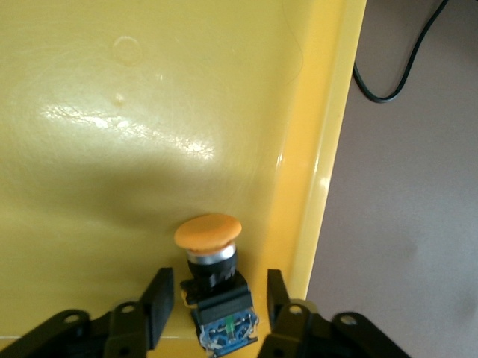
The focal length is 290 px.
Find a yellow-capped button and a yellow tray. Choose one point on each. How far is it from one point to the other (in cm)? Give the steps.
Yellow-capped button: pixel (205, 234), depth ≈ 16.2 cm
Yellow tray: pixel (153, 115), depth ≈ 17.3 cm
Gap across the image ≈ 7.7 cm
Depth gap = 17.3 - 16.2 = 1.1 cm
Total distance = √(gap across the image² + depth gap²) = √(7.7² + 1.1²) = 7.8 cm
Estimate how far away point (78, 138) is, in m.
0.161
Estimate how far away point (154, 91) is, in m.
0.172
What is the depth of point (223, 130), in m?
0.187
